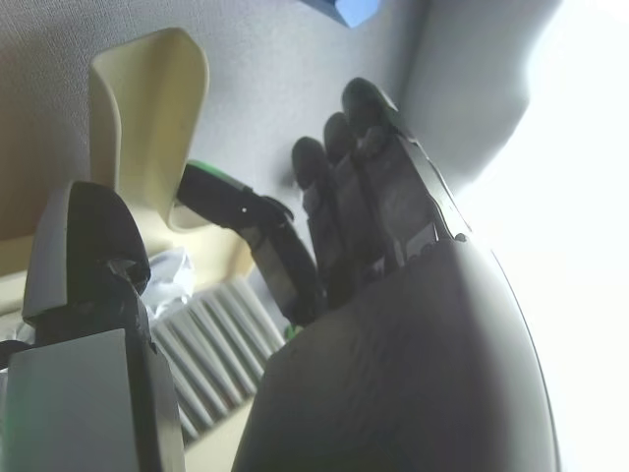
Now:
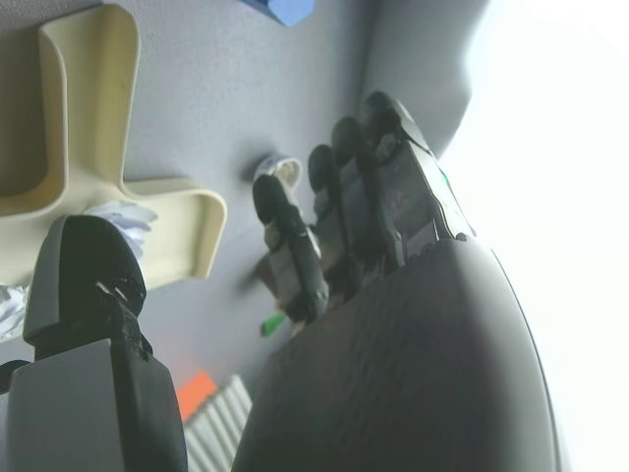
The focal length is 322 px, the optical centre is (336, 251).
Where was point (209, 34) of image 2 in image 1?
[265, 35]
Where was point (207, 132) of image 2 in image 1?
[254, 137]
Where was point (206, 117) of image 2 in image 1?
[254, 121]
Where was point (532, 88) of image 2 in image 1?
[594, 95]
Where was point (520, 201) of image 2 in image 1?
[569, 213]
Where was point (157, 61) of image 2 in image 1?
[212, 63]
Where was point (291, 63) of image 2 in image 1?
[341, 65]
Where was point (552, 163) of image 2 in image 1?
[608, 176]
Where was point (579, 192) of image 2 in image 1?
out of view
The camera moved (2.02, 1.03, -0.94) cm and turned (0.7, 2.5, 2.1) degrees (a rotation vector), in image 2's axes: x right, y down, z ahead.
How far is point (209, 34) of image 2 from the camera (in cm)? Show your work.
In image 1: (265, 35)
Lens distortion: small
Corrected for the turn = (265, 35) rotated by (-0.7, -2.5, -2.1) degrees = (243, 41)
Parallax in x = 243 - 209 = 34 px
Pixels from centre = 243 - 336 = -93 px
Depth = (focal length * move right - pixels from centre * move ahead) / parallax = (322 * 2.02 - (-93) * (-0.94)) / 34 = (650.44 - 87.42) / 34 = 563.02 / 34 = 16.6 cm
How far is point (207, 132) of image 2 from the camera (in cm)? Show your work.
In image 1: (254, 137)
Lens distortion: small
Corrected for the turn = (254, 137) rotated by (-0.7, -2.5, -2.1) degrees = (235, 143)
Parallax in x = 235 - 207 = 28 px
Pixels from centre = 235 - 336 = -101 px
Depth = (focal length * move right - pixels from centre * move ahead) / parallax = (322 * 2.02 - (-101) * (-0.94)) / 28 = (650.44 - 94.94) / 28 = 555.5 / 28 = 19.8 cm
